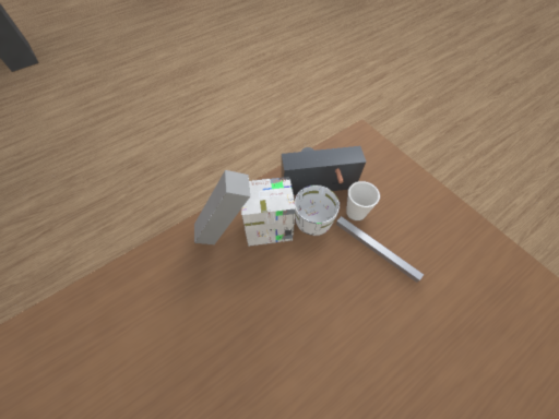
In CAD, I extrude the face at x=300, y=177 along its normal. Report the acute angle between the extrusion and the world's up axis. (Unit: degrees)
90

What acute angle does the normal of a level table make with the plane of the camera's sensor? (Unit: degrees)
59

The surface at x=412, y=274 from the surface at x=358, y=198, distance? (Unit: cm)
22.3

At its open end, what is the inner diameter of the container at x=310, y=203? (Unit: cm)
10.2

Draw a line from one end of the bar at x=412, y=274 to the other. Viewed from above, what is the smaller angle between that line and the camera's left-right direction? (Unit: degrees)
41

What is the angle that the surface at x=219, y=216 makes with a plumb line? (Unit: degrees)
0

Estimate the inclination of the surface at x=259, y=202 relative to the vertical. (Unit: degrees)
90

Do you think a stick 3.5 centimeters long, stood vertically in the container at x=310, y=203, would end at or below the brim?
Yes.

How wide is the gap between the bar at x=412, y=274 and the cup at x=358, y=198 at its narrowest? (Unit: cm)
2.0

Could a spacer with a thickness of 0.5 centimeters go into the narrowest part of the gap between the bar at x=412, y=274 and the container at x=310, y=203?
Yes.

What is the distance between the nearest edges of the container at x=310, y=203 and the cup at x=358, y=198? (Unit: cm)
2.7

